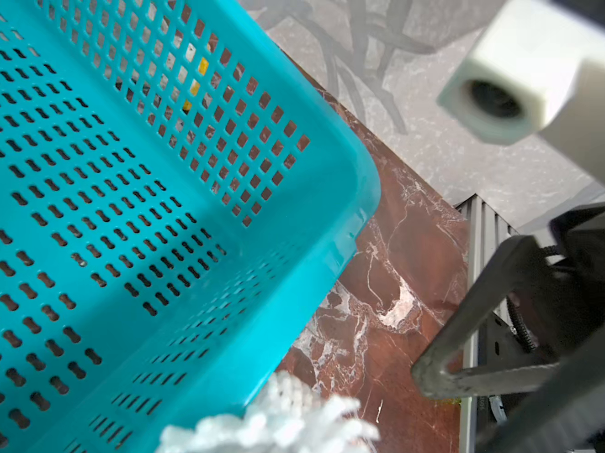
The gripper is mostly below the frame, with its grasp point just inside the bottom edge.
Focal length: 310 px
Query: If the gripper were to line up with the blue basket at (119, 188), would it shift left or right? Use a full sentence.
Result: In this image, the blue basket sits on the gripper's left.
Query: how far forward along the gripper's axis is the blue basket relative to the finger tips
Use a full sentence.
Result: The remaining forward travel before the fingers are even with the blue basket is 14.2 cm.
Query: Up or down in the image to point at the blue basket? Use a full sentence.
Result: Aiming the end effector at the blue basket requires, in the camera image, a move up.
